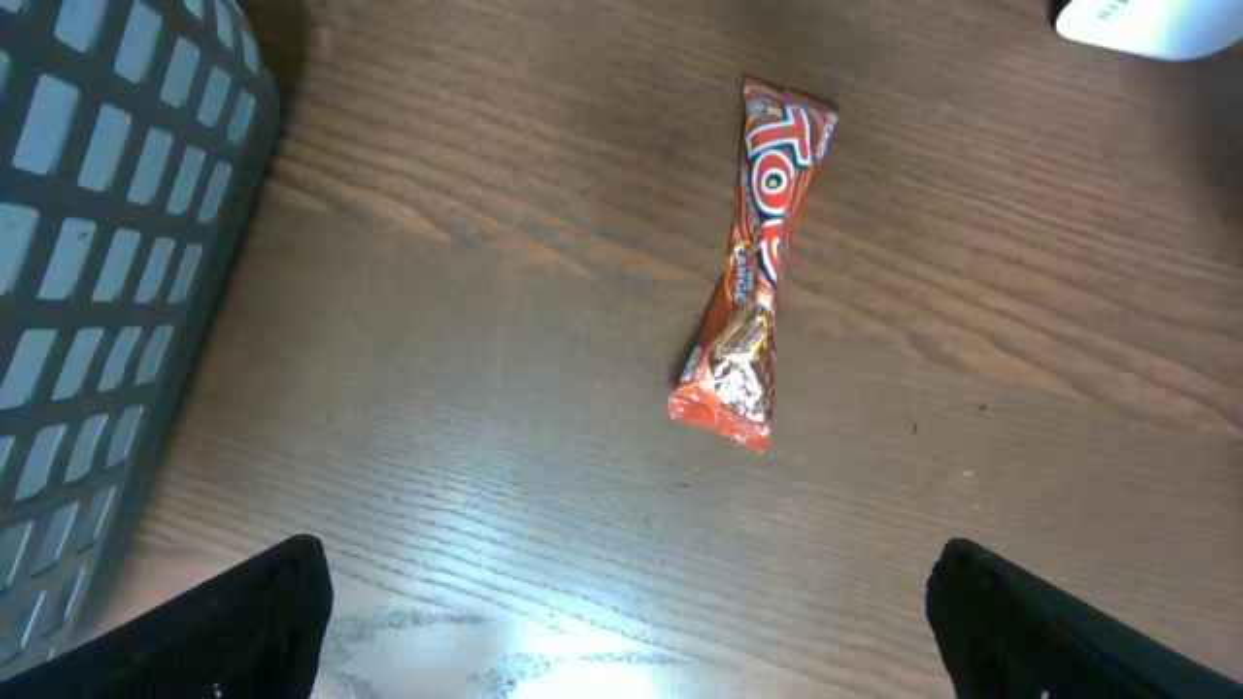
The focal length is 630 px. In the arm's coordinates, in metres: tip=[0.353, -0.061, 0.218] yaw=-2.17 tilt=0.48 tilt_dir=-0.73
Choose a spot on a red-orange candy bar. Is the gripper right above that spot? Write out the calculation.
Red-orange candy bar: pixel (723, 395)
Going straight down, the gripper lands at: (592, 423)
Error right in the image ≈ 0.063 m
Error up in the image ≈ 0.016 m
Image right, in the arm's axes = (cos(yaw), sin(yaw)) = (cos(-2.17), sin(-2.17)) = (-0.564, -0.826)
Image up, in the arm's axes = (-sin(yaw), cos(yaw)) = (0.826, -0.564)
Move = error right · image right + error up · image up = 0.063 · (-0.564, -0.826) + 0.016 · (0.826, -0.564) = (-0.022, -0.061) m
New position = tip + move = (0.353, -0.061) + (-0.022, -0.061) = (0.331, -0.122) m
Distance to move = √((-0.022)² + (-0.061)²) = 0.065 m
Lined up (within 0.02 m)? 0.065 ≥ 0.02, so no
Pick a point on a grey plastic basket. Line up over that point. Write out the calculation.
Grey plastic basket: pixel (140, 107)
Going straight down, the gripper lands at: (592, 423)
Error right in the image ≈ -0.149 m
Error up in the image ≈ 0.112 m
Image right, in the arm's axes = (cos(yaw), sin(yaw)) = (cos(-2.17), sin(-2.17)) = (-0.564, -0.826)
Image up, in the arm's axes = (-sin(yaw), cos(yaw)) = (0.826, -0.564)
Move = error right · image right + error up · image up = -0.149 · (-0.564, -0.826) + 0.112 · (0.826, -0.564) = (0.177, 0.060) m
New position = tip + move = (0.353, -0.061) + (0.177, 0.060) = (0.530, -0.001) m
Distance to move = √(0.177² + 0.060²) = 0.187 m
Lined up to begin with (within 0.02 m)? 0.187 ≥ 0.02, so no
